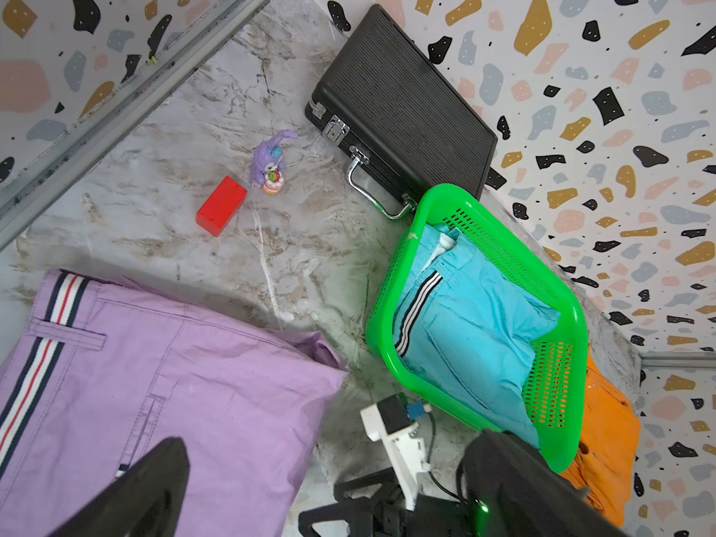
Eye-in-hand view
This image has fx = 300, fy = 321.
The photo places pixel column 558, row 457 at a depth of 17 in.
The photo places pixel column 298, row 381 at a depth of 13 in.
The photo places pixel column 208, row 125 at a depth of 14 in.
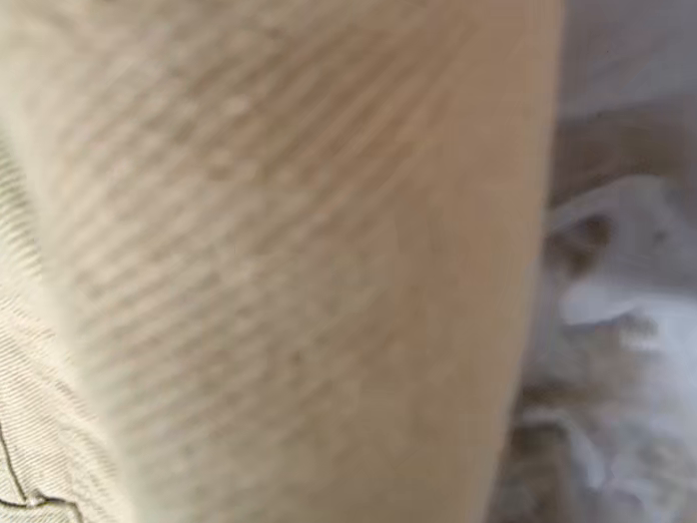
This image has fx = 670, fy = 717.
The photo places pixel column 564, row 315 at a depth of 5 in.
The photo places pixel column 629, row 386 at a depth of 5 in.
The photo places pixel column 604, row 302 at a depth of 5 in.
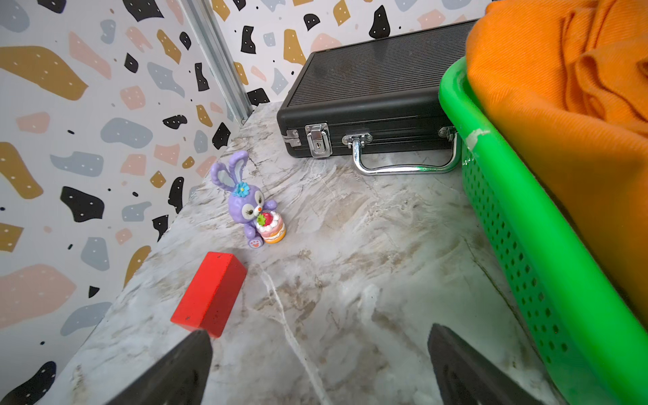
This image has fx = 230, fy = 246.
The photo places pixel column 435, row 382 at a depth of 5 in.
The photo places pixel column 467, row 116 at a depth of 5 in.
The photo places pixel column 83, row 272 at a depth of 10 in.
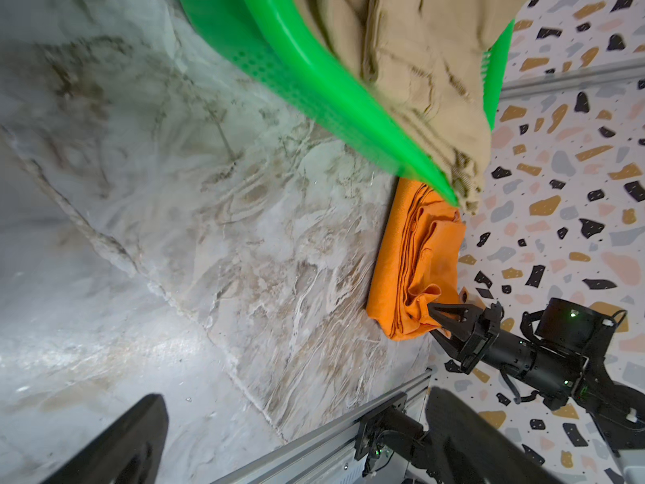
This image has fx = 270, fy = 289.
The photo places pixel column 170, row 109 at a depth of 6 in.
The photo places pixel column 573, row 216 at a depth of 26 in.
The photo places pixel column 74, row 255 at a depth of 5 in.
